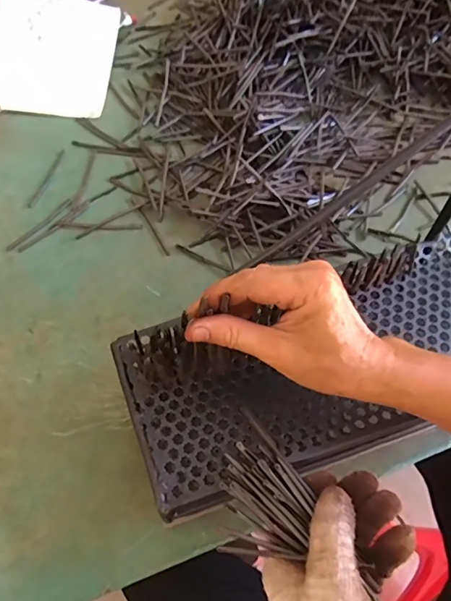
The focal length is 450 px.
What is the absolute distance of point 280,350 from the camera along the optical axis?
27.5cm

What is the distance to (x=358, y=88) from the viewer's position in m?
0.67

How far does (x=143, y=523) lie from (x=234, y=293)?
224mm

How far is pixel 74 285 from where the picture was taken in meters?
0.49

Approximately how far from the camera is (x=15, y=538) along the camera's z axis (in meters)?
0.35

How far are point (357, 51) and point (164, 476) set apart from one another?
25.10 inches

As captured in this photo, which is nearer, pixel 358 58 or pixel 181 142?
pixel 181 142

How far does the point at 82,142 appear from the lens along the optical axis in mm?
616

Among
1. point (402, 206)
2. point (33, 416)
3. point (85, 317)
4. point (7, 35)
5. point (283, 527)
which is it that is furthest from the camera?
point (7, 35)

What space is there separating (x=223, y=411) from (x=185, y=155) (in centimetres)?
37.5

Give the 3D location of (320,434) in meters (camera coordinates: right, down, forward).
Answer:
(0.069, 0.099, 0.326)

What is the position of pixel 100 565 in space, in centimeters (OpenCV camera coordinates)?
(-10.2, 21.7, 34.1)

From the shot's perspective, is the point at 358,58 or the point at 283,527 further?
the point at 358,58

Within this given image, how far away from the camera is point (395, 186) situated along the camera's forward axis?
58.0 cm

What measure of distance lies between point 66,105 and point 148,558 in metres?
0.58

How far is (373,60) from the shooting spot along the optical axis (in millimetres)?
686

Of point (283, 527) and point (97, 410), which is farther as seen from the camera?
point (97, 410)

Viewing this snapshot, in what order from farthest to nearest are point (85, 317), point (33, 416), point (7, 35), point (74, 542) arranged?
point (7, 35), point (85, 317), point (33, 416), point (74, 542)

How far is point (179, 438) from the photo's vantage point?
0.32 m

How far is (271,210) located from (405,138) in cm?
21.2

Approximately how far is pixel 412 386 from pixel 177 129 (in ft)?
1.57

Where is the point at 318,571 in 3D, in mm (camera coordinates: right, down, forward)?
(53, 156, 246)

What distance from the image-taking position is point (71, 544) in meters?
0.35
